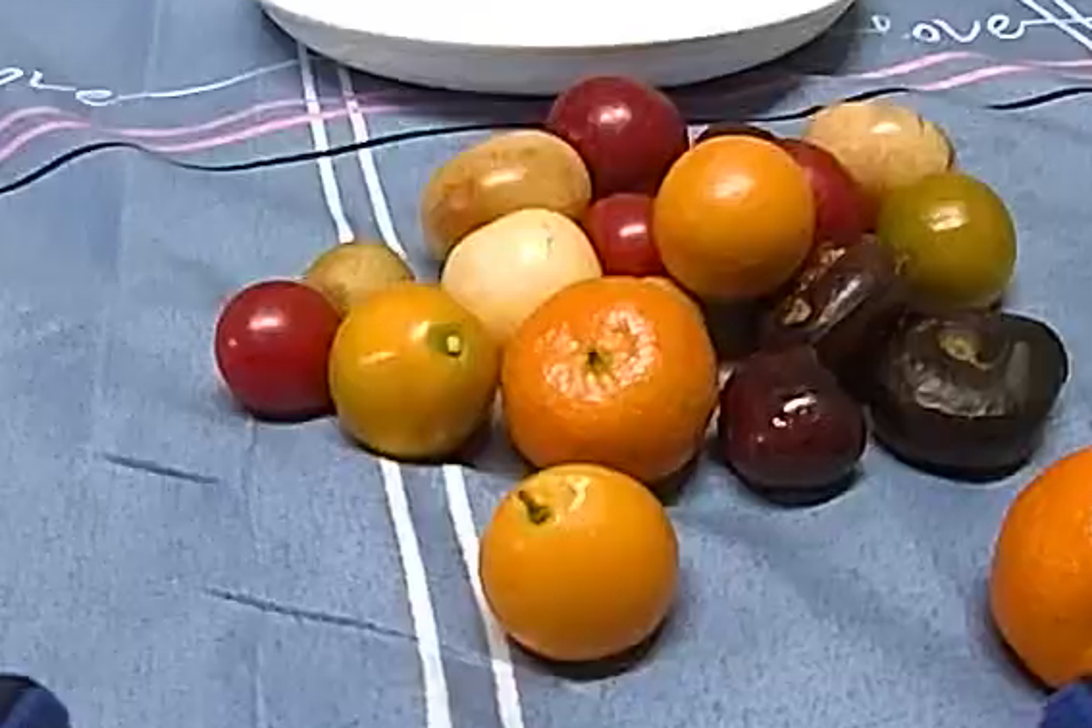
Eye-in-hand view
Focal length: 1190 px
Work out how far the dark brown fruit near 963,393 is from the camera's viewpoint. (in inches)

It's about 9.6 in away.

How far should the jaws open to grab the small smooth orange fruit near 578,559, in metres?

That'd be about 0.034 m.

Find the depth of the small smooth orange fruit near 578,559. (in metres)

0.196 m from the camera.

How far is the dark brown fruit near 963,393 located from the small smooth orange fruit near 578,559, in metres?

I'd say 0.101 m.

